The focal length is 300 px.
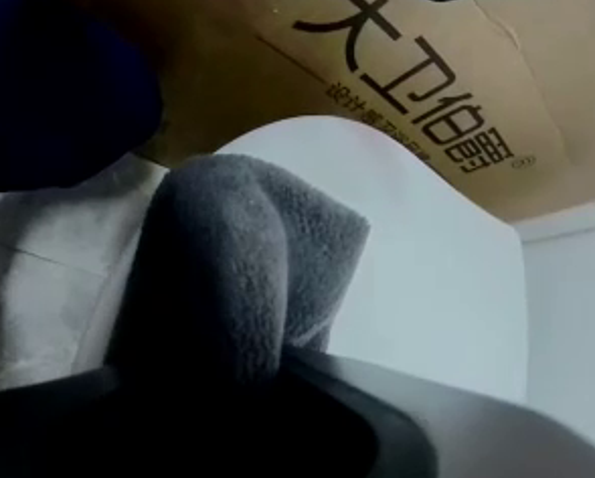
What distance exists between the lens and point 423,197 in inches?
9.79

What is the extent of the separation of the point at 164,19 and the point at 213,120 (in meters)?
0.157

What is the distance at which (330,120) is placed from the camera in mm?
180

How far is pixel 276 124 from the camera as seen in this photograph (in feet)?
0.496

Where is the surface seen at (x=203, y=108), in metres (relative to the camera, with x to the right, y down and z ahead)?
(-0.117, -0.166, 0.352)

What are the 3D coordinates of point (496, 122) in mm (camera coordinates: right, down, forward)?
(247, -132, 334)

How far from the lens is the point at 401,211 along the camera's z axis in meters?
0.228

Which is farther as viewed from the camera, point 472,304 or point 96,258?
point 96,258

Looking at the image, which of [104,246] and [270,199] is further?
[104,246]

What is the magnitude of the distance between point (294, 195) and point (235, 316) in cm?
4.7

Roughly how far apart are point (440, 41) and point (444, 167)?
0.216m

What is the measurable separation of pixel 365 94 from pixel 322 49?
75 mm

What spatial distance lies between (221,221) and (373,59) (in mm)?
261

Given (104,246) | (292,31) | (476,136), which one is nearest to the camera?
(292,31)

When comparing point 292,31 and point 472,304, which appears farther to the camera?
point 472,304

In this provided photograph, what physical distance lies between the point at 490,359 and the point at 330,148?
0.280 m

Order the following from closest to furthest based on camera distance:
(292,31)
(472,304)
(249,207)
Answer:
(249,207) → (292,31) → (472,304)

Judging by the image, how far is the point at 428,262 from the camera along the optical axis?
0.245 meters

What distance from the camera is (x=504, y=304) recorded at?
12.61 inches

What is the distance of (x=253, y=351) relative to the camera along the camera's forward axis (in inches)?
3.53

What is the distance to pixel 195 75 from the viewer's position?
298mm

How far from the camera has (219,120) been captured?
37.3 centimetres

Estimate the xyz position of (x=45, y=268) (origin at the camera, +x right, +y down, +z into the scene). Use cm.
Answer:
(-37.3, 5.6, 36.6)
